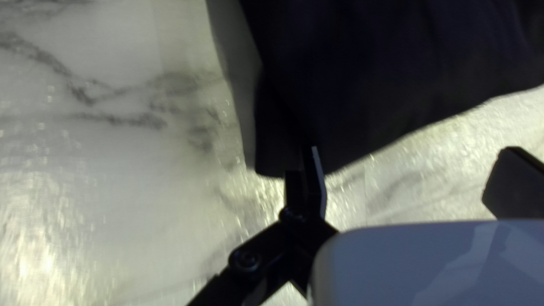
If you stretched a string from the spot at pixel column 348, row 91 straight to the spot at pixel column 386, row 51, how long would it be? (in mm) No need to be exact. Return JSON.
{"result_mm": 37}
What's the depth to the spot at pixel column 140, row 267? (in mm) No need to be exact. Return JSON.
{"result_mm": 180}
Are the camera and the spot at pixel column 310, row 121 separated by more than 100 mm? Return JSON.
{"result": true}
